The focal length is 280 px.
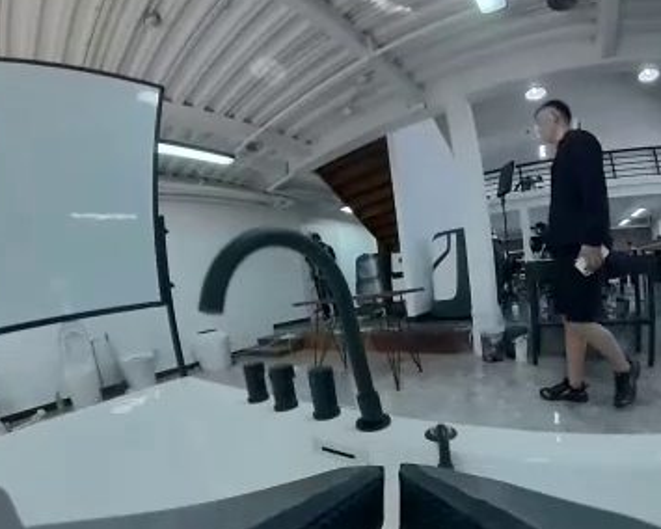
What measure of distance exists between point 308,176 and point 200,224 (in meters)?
1.870

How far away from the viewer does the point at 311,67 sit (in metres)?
2.582

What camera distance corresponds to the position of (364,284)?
4700 millimetres

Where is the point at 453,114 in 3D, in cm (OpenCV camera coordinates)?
(121.1, -163.4, 269.5)

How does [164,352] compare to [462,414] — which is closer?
[462,414]

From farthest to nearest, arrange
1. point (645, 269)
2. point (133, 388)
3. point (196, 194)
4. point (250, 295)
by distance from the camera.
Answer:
point (250, 295)
point (196, 194)
point (133, 388)
point (645, 269)

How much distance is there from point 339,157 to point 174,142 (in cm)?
223.0

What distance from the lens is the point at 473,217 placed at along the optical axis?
252.3 centimetres

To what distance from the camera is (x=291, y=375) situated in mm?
505

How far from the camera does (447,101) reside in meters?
2.687

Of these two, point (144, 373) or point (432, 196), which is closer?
point (144, 373)

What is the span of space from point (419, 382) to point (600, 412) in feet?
4.263

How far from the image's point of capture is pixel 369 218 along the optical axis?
5.083 metres

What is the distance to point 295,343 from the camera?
4.171 metres

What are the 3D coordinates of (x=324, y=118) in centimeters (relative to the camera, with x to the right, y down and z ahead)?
(-11.1, -181.3, 344.5)

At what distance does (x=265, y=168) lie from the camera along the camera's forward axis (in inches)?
170.39

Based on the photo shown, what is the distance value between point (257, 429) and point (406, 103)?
333.3cm

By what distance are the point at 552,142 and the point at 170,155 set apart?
4318 millimetres

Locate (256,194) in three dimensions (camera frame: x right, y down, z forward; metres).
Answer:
(-1.239, -1.167, 4.776)

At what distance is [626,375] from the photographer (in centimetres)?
91.8

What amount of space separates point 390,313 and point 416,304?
0.844 metres

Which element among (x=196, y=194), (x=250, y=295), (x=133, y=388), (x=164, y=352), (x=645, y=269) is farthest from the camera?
(x=250, y=295)

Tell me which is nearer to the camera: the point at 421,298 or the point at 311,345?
the point at 421,298
